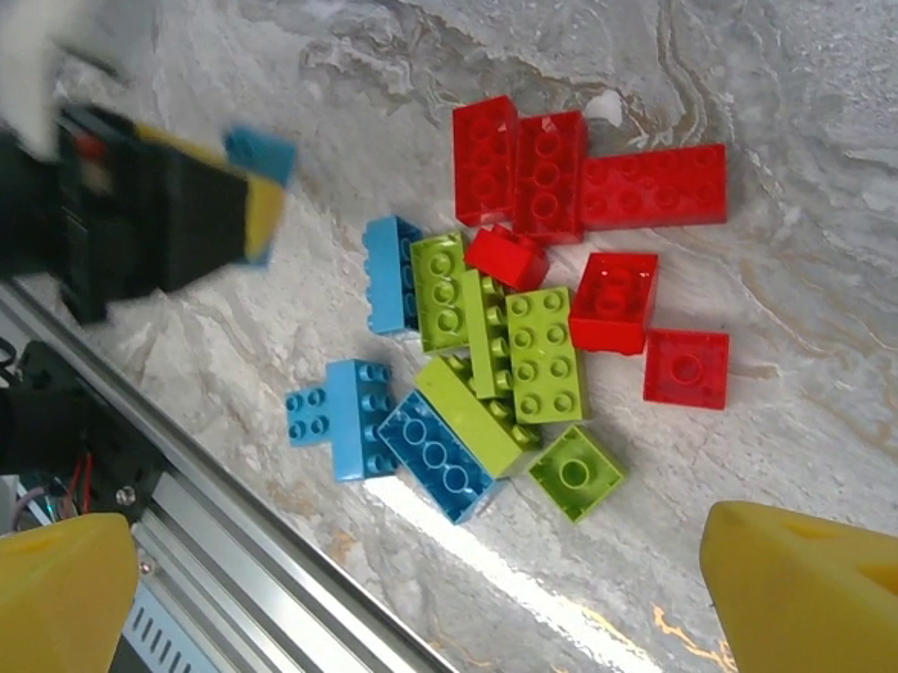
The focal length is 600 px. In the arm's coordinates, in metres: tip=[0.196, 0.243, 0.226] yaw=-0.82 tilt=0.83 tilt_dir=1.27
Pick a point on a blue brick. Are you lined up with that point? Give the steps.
Blue brick: pixel (387, 237)
Where the gripper would land if it went straight down: (638, 485)
Error right in the image ≈ -0.110 m
Error up in the image ≈ 0.131 m
Image right, in the arm's axes = (cos(yaw), sin(yaw)) = (cos(-0.82), sin(-0.82)) = (0.682, -0.731)
Image up, in the arm's axes = (-sin(yaw), cos(yaw)) = (0.731, 0.682)
Move = error right · image right + error up · image up = -0.110 · (0.682, -0.731) + 0.131 · (0.731, 0.682) = (0.021, 0.170) m
Goal = tip + move = (0.196, 0.243) + (0.021, 0.170) = (0.217, 0.413) m
Length of the move = √(0.021² + 0.170²) = 0.171 m
Lined up (within 0.02 m)? 0.171 ≥ 0.02, so no
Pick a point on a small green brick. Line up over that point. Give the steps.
Small green brick: pixel (573, 470)
Where the gripper would land if it went straight down: (638, 485)
Error right in the image ≈ -0.025 m
Error up in the image ≈ 0.007 m
Image right, in the arm's axes = (cos(yaw), sin(yaw)) = (cos(-0.82), sin(-0.82)) = (0.682, -0.731)
Image up, in the arm's axes = (-sin(yaw), cos(yaw)) = (0.731, 0.682)
Move = error right · image right + error up · image up = -0.025 · (0.682, -0.731) + 0.007 · (0.731, 0.682) = (-0.012, 0.023) m
Goal = tip + move = (0.196, 0.243) + (-0.012, 0.023) = (0.184, 0.266) m
Length of the move = √((-0.012)² + 0.023²) = 0.026 m
Lined up before moving (within 0.02 m)? 0.026 ≥ 0.02, so no
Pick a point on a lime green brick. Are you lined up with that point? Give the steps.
Lime green brick: pixel (503, 446)
Where the gripper would land if it went straight down: (638, 485)
Error right in the image ≈ -0.052 m
Error up in the image ≈ 0.019 m
Image right, in the arm's axes = (cos(yaw), sin(yaw)) = (cos(-0.82), sin(-0.82)) = (0.682, -0.731)
Image up, in the arm's axes = (-sin(yaw), cos(yaw)) = (0.731, 0.682)
Move = error right · image right + error up · image up = -0.052 · (0.682, -0.731) + 0.019 · (0.731, 0.682) = (-0.022, 0.051) m
Goal = tip + move = (0.196, 0.243) + (-0.022, 0.051) = (0.174, 0.294) m
Length of the move = √((-0.022)² + 0.051²) = 0.056 m
Lined up (within 0.02 m)? 0.056 ≥ 0.02, so no
